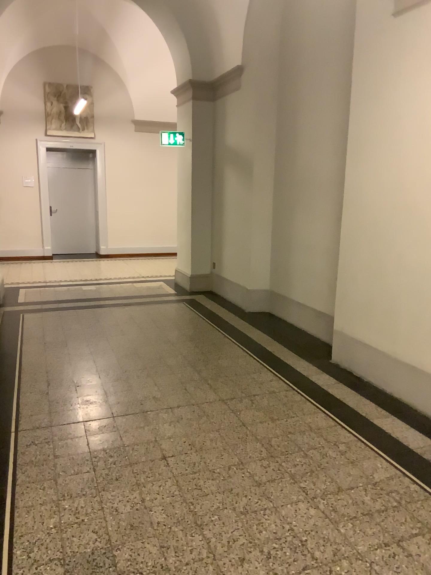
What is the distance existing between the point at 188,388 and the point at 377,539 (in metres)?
1.88

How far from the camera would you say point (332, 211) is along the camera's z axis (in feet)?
15.8

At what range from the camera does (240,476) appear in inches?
103

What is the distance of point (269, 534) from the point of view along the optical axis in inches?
85.5

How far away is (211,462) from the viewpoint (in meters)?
2.73

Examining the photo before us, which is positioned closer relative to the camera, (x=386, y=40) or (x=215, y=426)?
(x=215, y=426)

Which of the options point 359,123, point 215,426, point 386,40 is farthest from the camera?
point 359,123

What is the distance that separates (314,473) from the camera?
2.63 m

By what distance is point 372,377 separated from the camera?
12.7ft

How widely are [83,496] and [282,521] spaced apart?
1.00 metres

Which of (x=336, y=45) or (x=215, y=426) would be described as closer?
(x=215, y=426)

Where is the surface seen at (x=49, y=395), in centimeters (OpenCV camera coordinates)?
(-122, 85, 353)

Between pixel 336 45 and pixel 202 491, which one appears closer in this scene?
pixel 202 491

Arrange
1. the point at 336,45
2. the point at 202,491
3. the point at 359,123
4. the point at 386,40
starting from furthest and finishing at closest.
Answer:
1. the point at 336,45
2. the point at 359,123
3. the point at 386,40
4. the point at 202,491

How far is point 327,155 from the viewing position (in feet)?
15.5

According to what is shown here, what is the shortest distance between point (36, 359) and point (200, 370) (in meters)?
1.47

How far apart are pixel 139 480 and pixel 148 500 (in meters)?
0.18

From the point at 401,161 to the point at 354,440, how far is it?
197cm

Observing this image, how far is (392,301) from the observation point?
3.62 m

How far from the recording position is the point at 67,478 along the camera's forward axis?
8.35 feet

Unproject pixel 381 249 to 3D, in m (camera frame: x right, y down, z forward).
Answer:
(1.30, -0.25, 3.71)

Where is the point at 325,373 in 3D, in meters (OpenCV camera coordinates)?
(0.95, 0.79, 4.09)

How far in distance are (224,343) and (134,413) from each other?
5.57ft
